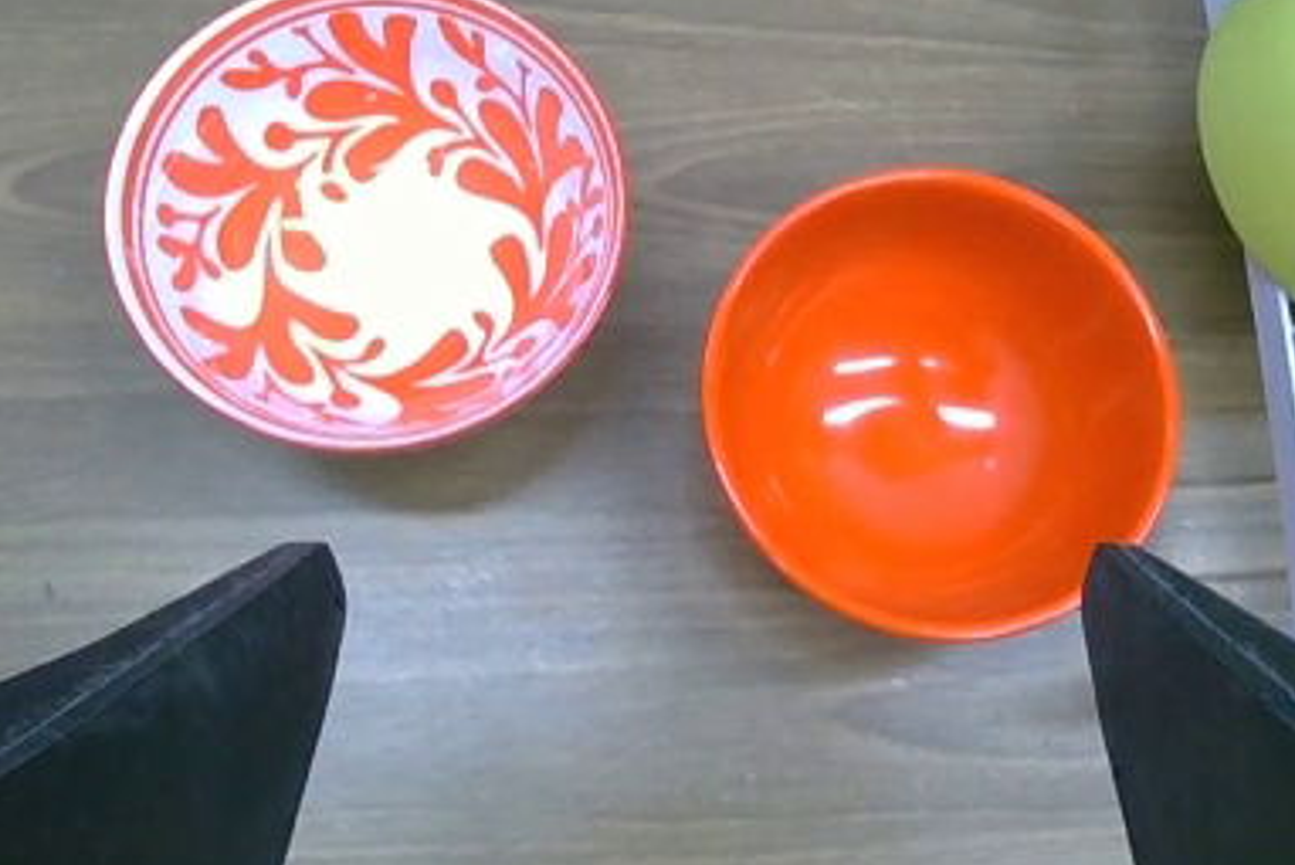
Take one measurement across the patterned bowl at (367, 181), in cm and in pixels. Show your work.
True size: about 11.4 cm
Edge pixels: (106, 213), (625, 213)
Size in pixels = 625 - 106 = 519 px
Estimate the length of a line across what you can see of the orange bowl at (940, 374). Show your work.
True size: about 10.9 cm
Edge pixels: (778, 564), (1101, 240)
Size in pixels = sqrt((1101 - 778)^2 + (564 - 240)^2) = 457 px
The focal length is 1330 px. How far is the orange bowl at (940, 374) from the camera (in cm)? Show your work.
Depth = focal length * true size / size in pixels = 1330 * 10.9 / 457 = 31.7 cm
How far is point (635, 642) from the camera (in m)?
0.337
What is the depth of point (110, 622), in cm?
32.2
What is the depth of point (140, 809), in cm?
10.3
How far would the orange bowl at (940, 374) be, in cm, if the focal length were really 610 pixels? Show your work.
Depth = focal length * true size / size in pixels = 610 * 10.9 / 457 = 14.5 cm
